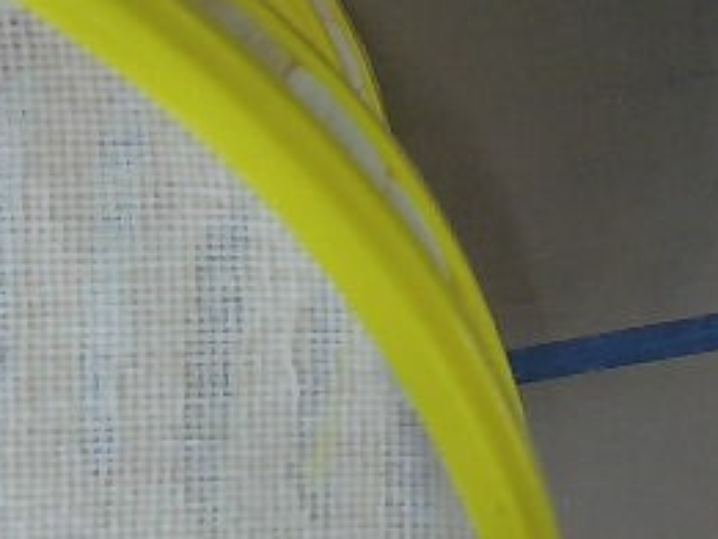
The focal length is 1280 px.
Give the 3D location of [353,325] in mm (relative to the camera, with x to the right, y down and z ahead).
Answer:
(-1, 6, 148)

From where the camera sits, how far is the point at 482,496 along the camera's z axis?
0.119 m

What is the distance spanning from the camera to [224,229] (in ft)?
0.491

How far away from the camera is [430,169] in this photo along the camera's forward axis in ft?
1.094

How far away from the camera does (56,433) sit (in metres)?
0.161

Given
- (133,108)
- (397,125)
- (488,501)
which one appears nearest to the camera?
(488,501)

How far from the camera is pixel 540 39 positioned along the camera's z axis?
324mm

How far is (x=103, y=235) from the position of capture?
153mm

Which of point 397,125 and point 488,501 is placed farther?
point 397,125

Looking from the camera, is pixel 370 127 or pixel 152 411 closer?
pixel 370 127

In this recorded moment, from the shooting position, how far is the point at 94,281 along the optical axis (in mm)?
155

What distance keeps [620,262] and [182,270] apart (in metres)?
0.202

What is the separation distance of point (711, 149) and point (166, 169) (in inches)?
8.30

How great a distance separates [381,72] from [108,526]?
0.620ft

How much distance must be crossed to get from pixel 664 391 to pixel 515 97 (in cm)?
8.9

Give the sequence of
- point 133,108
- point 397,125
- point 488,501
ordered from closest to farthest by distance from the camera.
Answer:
point 488,501 < point 133,108 < point 397,125

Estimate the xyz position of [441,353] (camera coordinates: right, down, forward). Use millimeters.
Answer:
(7, 7, 112)

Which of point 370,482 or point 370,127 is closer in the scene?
point 370,127

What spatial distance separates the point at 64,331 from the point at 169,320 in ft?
0.043

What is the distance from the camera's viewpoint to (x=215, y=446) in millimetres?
159

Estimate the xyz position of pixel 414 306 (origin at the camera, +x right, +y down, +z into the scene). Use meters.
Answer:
(0.005, 0.003, 0.111)

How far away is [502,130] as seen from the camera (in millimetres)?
329

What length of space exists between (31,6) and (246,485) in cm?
7.0
